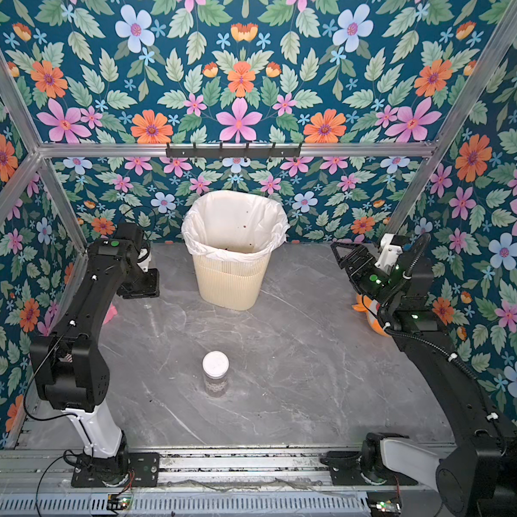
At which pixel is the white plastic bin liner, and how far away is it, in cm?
(228, 225), 98.7 cm
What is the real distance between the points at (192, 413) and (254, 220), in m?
0.584
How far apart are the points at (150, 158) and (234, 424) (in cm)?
81.2
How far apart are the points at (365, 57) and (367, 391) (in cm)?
86.4
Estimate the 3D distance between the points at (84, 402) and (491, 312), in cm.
95.3
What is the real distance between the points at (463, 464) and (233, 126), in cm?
87.9
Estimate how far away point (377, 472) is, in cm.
69.1
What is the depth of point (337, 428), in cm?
81.1
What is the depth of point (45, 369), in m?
0.469
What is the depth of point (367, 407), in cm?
84.6
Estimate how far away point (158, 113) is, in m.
0.877
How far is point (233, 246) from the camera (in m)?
1.027
